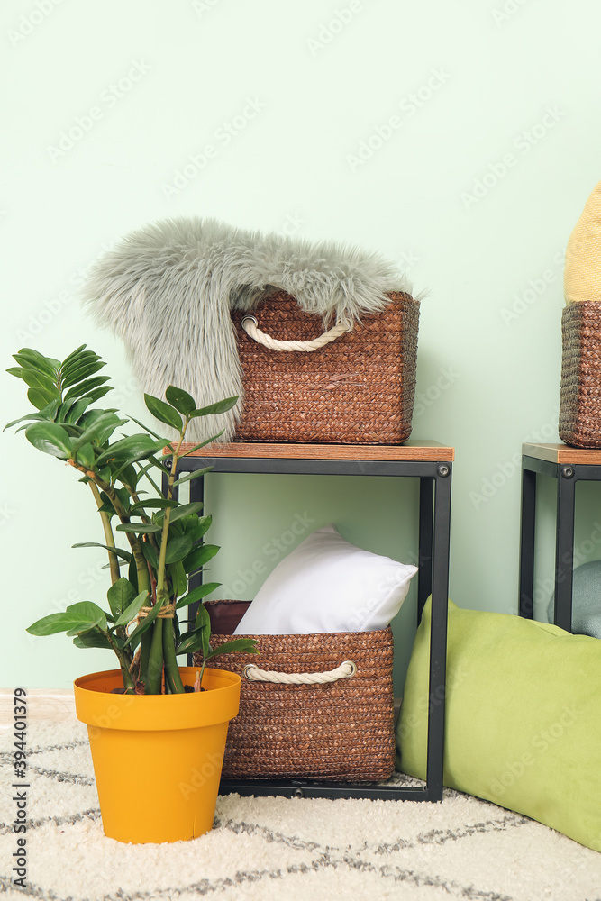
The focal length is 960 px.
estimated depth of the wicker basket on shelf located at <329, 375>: 1.49 m
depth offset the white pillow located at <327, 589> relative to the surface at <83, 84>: -0.31 m
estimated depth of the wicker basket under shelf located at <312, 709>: 1.46 m
